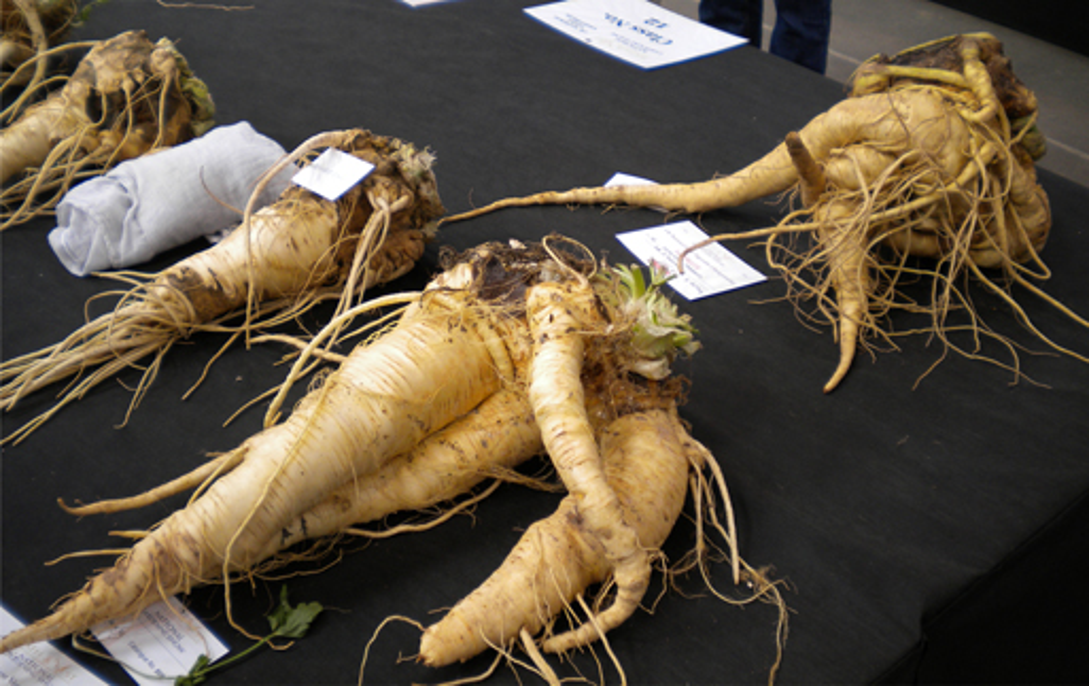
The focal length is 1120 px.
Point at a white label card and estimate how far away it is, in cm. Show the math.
Position in the image: (697, 264)
Edge pixels: (620, 234), (761, 281)
Apparent size = √((761 − 620)² + (281 − 234)²) = 149 px
Physical size ≈ 11.7 cm
Depth = focal length × physical size ÷ apparent size = 1120 × 11.7 ÷ 149 = 87.9 cm
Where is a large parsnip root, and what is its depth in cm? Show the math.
Position in the image: (569, 546)
Edge pixels: (429, 665), (682, 432)
Apparent size = √((682 − 429)² + (665 − 432)²) = 344 px
Physical size ≈ 19.2 cm
Depth = focal length × physical size ÷ apparent size = 1120 × 19.2 ÷ 344 = 62.5 cm
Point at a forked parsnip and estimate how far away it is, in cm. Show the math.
Position in the image: (890, 194)
Edge pixels: (444, 219), (1030, 181)
Apparent size = √((1030 − 444)² + (219 − 181)²) = 587 px
Physical size ≈ 43.1 cm
Depth = focal length × physical size ÷ apparent size = 1120 × 43.1 ÷ 587 = 82.2 cm
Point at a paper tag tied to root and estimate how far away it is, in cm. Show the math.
Position in the image: (332, 175)
Edge pixels: (294, 181), (372, 164)
Apparent size = √((372 − 294)² + (181 − 164)²) = 80 px
Physical size ≈ 5.7 cm
Depth = focal length × physical size ÷ apparent size = 1120 × 5.7 ÷ 80 = 79.8 cm
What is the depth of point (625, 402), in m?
0.693
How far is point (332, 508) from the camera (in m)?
0.659
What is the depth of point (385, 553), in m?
0.669
